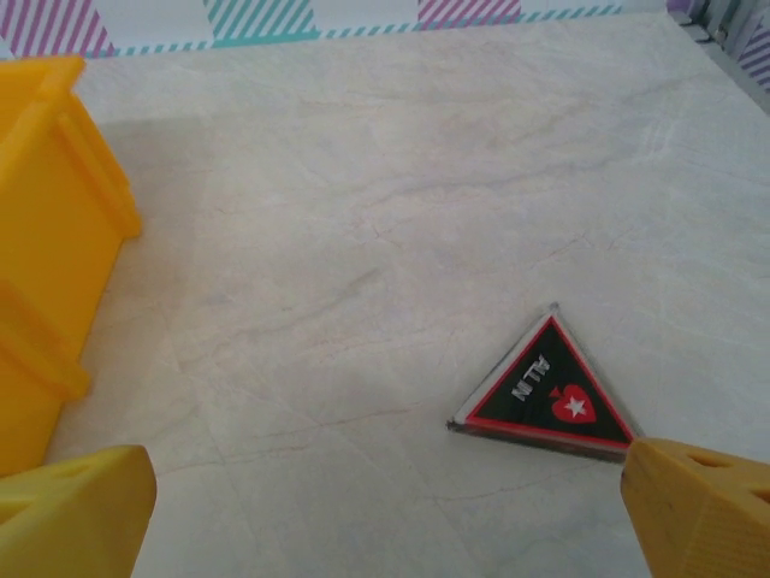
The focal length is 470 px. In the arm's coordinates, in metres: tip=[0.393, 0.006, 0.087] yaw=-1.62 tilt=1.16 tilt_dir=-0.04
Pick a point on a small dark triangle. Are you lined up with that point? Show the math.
Small dark triangle: pixel (546, 391)
Where the gripper would land if lowered vertically: (396, 551)
Error right in the image ~ 0.057 m
Error up in the image ~ 0.050 m
Image right, in the arm's axes = (cos(yaw), sin(yaw)) = (cos(-1.62), sin(-1.62)) = (-0.049, -0.999)
Image up, in the arm's axes = (-sin(yaw), cos(yaw)) = (0.999, -0.049)
Move = error right * image right + error up * image up = 0.057 * (-0.049, -0.999) + 0.050 * (0.999, -0.049) = (0.047, -0.059) m
New position = tip + move = (0.393, 0.006) + (0.047, -0.059) = (0.440, -0.053) m
Length of the move = sqrt(0.047**2 + (-0.059)**2) = 0.075 m
Lined up (within 0.02 m)? 0.075 >= 0.02, so no
